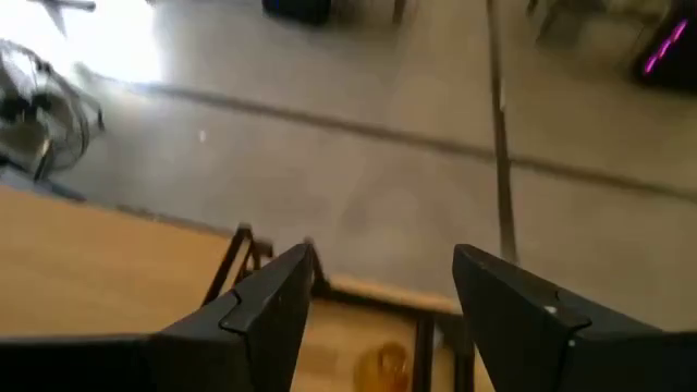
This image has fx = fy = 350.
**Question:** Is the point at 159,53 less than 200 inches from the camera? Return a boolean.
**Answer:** True

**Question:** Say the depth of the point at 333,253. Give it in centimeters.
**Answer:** Close to 148.8 centimeters.

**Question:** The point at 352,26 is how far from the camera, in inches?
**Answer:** Depth: 102.8 inches.

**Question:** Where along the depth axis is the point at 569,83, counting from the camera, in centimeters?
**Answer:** Its depth is about 236.3 centimeters.

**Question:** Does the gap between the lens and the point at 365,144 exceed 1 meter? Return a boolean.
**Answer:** True

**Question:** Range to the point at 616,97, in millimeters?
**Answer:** I'd say 2305 millimeters.

